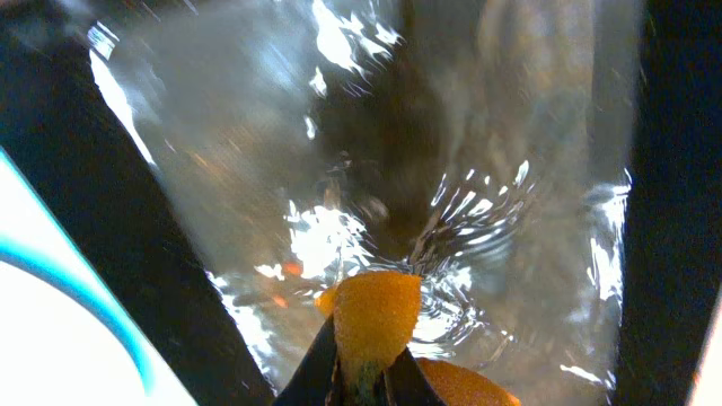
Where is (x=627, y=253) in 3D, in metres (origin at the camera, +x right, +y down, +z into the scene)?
(0.104, 0.020, 0.140)

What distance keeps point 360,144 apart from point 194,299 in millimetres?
93

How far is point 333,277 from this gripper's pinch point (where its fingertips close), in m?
0.064

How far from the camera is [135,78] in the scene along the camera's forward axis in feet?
0.401

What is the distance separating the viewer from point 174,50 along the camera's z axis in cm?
11.8

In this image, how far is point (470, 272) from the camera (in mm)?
154

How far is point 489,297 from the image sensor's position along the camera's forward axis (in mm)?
160

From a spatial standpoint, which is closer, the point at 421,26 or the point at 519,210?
the point at 421,26

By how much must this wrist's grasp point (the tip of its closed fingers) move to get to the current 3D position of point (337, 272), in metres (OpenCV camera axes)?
(-0.008, -0.005, 0.062)

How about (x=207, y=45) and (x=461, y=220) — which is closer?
(x=207, y=45)

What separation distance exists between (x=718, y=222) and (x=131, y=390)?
27.4cm

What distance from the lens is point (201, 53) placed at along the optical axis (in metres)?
0.118

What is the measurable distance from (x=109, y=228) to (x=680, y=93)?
181 mm

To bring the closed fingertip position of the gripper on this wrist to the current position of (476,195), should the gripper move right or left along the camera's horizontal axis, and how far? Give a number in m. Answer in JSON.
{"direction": "right", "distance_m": 0.045}

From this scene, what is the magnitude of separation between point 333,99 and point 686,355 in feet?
0.492

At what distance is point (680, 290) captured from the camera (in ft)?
0.397

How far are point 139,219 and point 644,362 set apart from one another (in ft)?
0.673

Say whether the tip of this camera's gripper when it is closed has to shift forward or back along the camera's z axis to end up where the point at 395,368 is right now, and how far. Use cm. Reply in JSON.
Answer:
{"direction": "back", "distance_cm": 2.9}

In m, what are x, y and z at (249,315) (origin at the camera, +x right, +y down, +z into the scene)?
(-0.050, 0.053, 0.171)

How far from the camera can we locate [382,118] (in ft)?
0.410

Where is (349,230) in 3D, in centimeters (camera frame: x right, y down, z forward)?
(-0.3, 1.2, 14.7)

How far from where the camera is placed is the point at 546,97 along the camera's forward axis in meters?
0.120

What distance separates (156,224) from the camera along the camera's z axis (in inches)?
5.42

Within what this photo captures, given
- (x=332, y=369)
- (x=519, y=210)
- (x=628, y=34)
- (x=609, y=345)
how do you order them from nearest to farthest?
(x=332, y=369), (x=628, y=34), (x=519, y=210), (x=609, y=345)

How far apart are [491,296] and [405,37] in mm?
112

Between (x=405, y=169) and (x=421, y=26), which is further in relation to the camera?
(x=405, y=169)

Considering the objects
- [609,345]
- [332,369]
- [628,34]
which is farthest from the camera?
[609,345]
